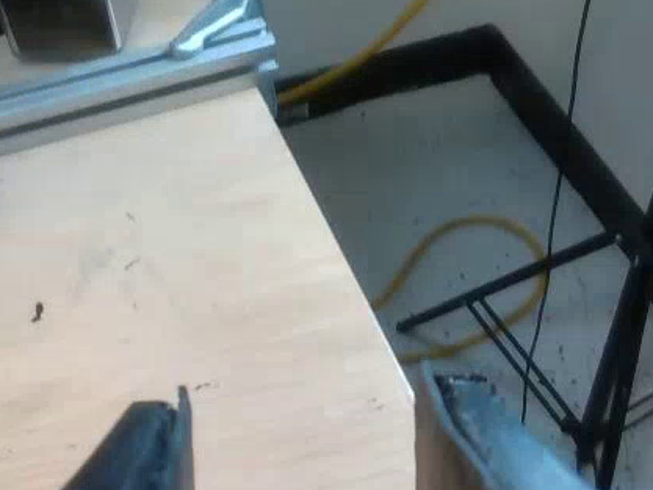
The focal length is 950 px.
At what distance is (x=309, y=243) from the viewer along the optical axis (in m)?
0.520

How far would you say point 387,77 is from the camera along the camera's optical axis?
183.1cm

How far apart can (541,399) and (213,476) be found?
96.8cm

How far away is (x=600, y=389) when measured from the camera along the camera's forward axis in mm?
1084

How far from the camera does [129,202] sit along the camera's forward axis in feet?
1.794

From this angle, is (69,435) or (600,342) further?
(600,342)

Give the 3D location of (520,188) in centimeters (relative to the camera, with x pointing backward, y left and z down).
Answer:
(-167.5, -33.5, -9.7)

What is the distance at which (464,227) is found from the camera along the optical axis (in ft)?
5.295

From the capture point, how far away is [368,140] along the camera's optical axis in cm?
177.9

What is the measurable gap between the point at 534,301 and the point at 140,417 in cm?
140.6

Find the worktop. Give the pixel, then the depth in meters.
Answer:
(80, 295), 0.500 meters

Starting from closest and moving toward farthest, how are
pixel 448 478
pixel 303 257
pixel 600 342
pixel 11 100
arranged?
pixel 448 478 → pixel 303 257 → pixel 11 100 → pixel 600 342

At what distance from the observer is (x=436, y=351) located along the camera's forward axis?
1.427 m

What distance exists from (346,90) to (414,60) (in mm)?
137

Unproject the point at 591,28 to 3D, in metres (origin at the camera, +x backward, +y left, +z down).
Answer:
(-1.527, -0.410, -0.336)

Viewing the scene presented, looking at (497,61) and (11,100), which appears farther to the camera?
(497,61)

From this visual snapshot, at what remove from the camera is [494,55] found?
1846 millimetres

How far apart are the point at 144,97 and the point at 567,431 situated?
86.8 cm
